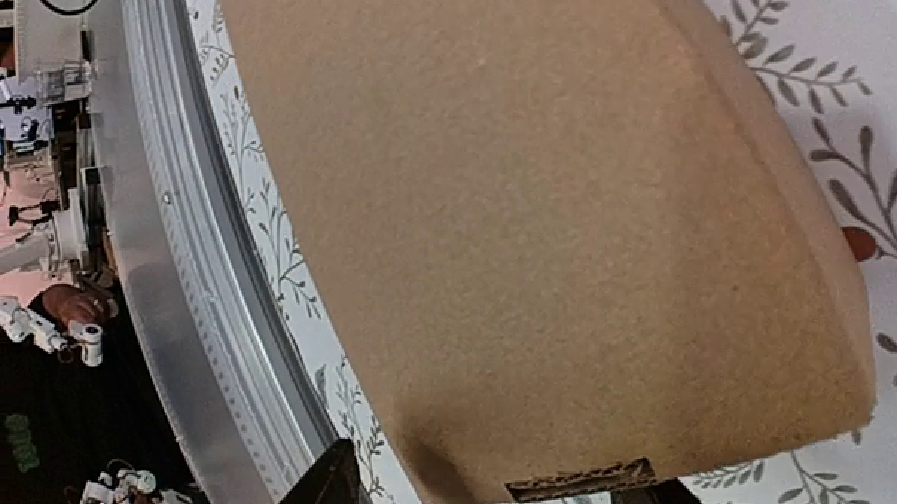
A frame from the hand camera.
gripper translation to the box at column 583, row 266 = 1.4 centimetres to the right / 4.8 centimetres up / 0.2 centimetres back
